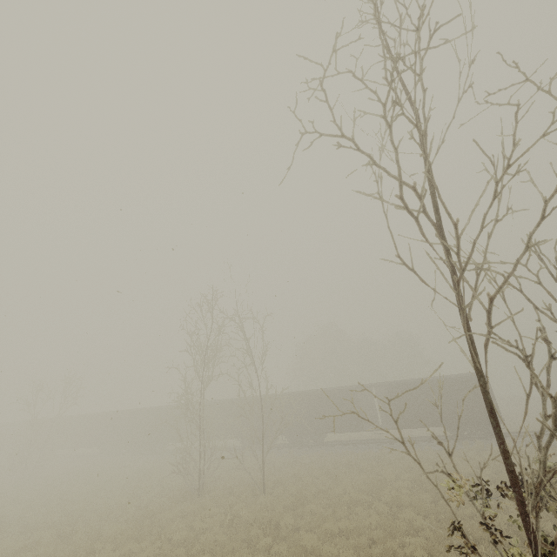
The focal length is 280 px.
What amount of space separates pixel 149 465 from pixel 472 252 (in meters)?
32.6

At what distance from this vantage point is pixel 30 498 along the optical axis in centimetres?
1933

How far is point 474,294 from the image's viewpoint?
3201mm

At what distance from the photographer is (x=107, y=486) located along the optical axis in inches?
829

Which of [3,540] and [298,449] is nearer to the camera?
[3,540]

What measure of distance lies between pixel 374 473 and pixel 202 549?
12.0 m

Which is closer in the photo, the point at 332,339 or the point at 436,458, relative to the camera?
the point at 436,458

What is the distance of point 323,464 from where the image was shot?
68.8 ft

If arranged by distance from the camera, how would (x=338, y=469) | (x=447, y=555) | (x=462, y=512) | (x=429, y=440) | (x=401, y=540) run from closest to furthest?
(x=447, y=555) → (x=401, y=540) → (x=462, y=512) → (x=338, y=469) → (x=429, y=440)

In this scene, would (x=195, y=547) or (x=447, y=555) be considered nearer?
(x=447, y=555)

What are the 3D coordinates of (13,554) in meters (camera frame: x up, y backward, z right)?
(-11.17, -11.26, -10.71)

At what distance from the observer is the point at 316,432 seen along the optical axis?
2606 centimetres

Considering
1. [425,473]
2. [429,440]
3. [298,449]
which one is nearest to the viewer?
[425,473]

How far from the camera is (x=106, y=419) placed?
114ft

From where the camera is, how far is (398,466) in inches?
714

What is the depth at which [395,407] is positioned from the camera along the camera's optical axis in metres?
24.5

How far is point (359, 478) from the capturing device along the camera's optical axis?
16422 mm

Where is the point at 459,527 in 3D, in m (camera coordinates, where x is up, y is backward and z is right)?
(-3.08, -3.44, 2.24)

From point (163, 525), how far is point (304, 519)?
21.4ft

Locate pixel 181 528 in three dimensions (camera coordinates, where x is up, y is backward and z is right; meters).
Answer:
(-11.20, -12.46, -4.34)
